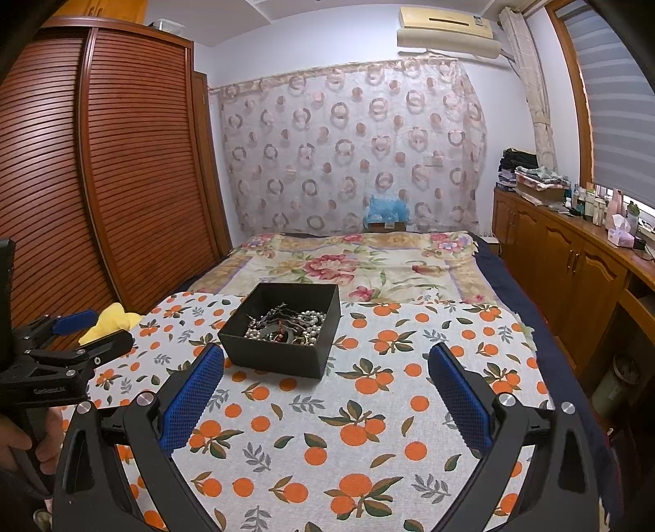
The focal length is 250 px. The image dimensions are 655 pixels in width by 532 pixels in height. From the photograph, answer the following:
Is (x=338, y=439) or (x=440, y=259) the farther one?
(x=440, y=259)

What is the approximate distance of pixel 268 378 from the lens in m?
0.287

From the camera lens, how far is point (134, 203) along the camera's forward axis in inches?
31.42

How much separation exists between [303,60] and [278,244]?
167.1cm

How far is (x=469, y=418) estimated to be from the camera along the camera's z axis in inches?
2.66

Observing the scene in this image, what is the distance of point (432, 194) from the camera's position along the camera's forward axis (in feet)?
6.258

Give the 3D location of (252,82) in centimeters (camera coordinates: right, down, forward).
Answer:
(-66.8, -174.5, 170.8)

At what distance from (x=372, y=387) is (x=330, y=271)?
91.3cm

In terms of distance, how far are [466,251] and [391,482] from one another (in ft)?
4.198

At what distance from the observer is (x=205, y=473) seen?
0.559ft

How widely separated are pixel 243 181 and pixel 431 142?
1702mm

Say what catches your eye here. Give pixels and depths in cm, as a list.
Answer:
- box (278, 352): 27.0 cm
- jewelry (287, 325): 34.0 cm

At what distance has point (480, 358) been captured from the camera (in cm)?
26.4

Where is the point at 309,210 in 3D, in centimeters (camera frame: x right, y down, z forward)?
(-14.9, -58.9, 219.8)

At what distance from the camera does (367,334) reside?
0.341m

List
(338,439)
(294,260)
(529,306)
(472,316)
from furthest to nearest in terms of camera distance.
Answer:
(294,260), (529,306), (472,316), (338,439)

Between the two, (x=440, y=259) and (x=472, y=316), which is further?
(x=440, y=259)

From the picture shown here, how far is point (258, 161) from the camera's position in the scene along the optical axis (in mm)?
2059
